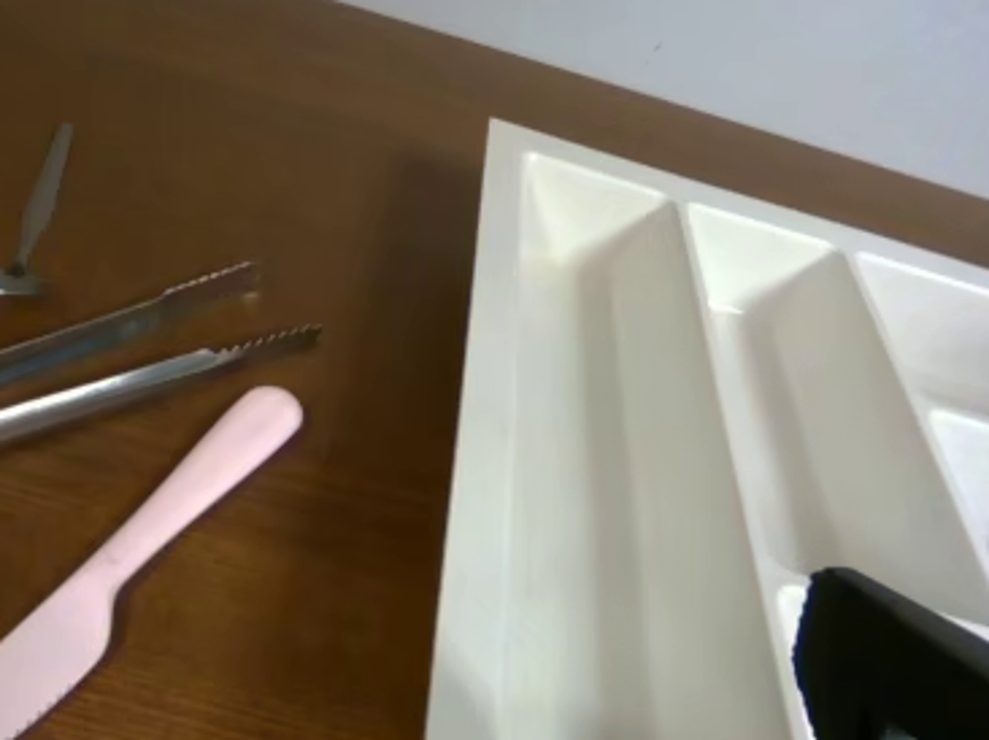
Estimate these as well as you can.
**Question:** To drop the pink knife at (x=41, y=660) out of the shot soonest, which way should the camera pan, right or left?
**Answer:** Right.

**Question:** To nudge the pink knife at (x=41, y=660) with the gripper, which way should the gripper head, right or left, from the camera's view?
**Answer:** Left.

